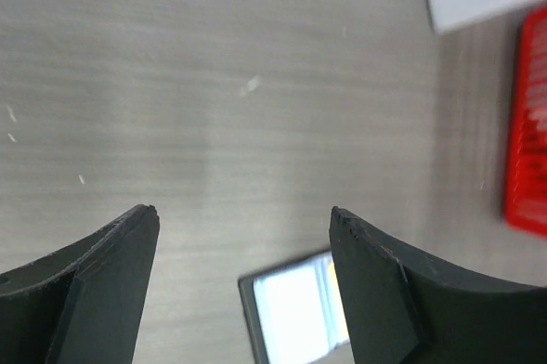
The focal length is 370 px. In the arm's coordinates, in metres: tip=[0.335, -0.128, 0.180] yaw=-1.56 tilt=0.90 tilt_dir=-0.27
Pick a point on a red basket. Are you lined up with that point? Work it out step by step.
Red basket: at (527, 162)
Where the gripper would land if it went straight down: (177, 188)
Error right in the image: about 0.391 m
Error up in the image: about 0.022 m
Image right, in the arm's axes = (cos(yaw), sin(yaw)) = (cos(-1.56), sin(-1.56)) = (0.011, -1.000)
Image up, in the arm's axes = (-sin(yaw), cos(yaw)) = (1.000, 0.011)
Move = error right * image right + error up * image up = 0.391 * (0.011, -1.000) + 0.022 * (1.000, 0.011) = (0.026, -0.391) m
Goal = tip + move = (0.335, -0.128) + (0.026, -0.391) = (0.361, -0.519) m
Distance to move = sqrt(0.026^2 + (-0.391)^2) = 0.392 m
Lined up (within 0.02 m)? 0.392 >= 0.02, so no
